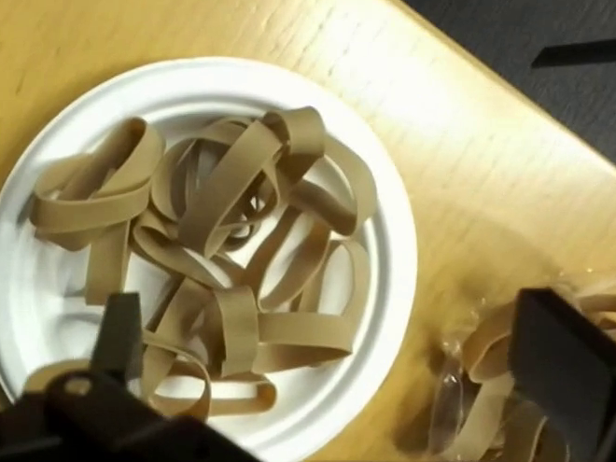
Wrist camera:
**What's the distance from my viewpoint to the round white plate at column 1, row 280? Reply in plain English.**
From where the picture was taken, the round white plate at column 1, row 280 is about 24.2 cm away.

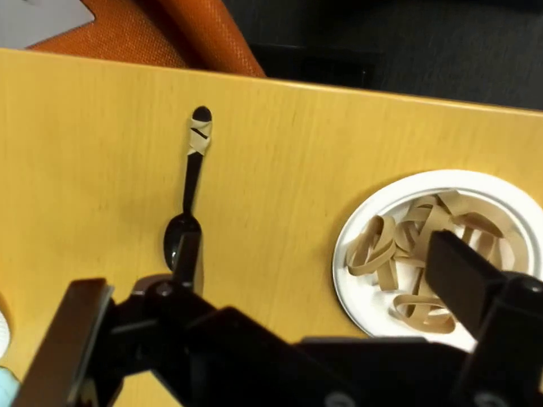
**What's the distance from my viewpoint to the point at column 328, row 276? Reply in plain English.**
From where the picture was taken, the point at column 328, row 276 is about 39.3 cm away.

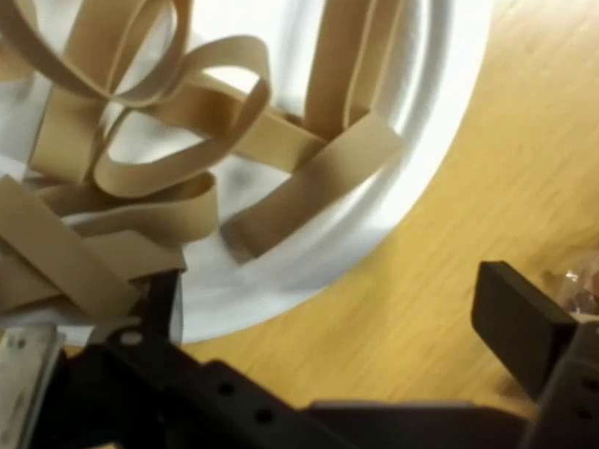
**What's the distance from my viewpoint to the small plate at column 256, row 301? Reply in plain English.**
From where the picture was taken, the small plate at column 256, row 301 is about 18.3 cm away.

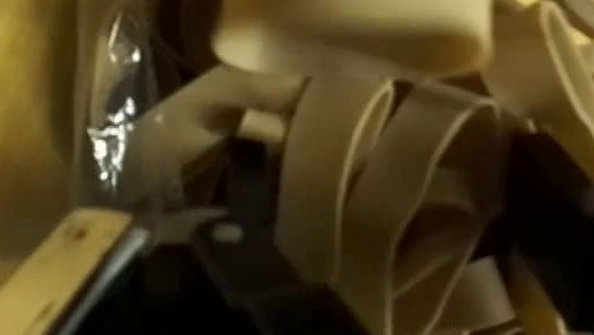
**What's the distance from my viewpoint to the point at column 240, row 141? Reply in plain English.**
From where the picture was taken, the point at column 240, row 141 is about 15.9 cm away.

